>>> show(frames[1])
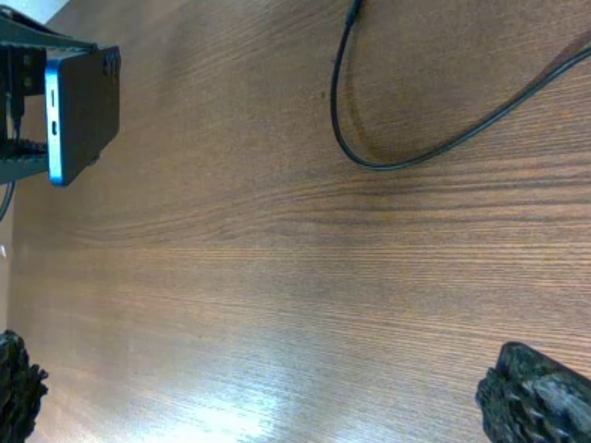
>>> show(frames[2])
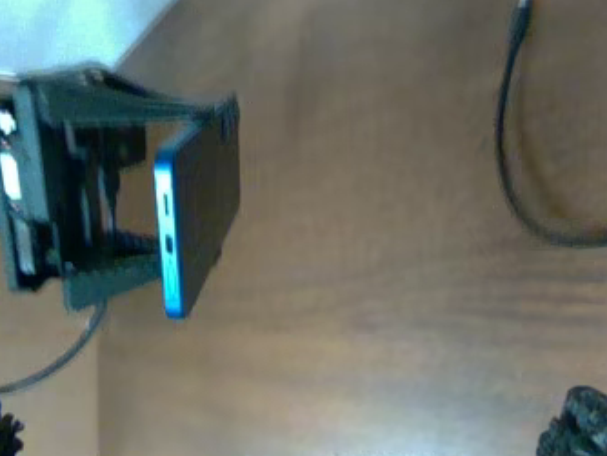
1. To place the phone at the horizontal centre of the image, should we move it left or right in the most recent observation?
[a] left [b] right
b
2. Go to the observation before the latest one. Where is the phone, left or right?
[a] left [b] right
a
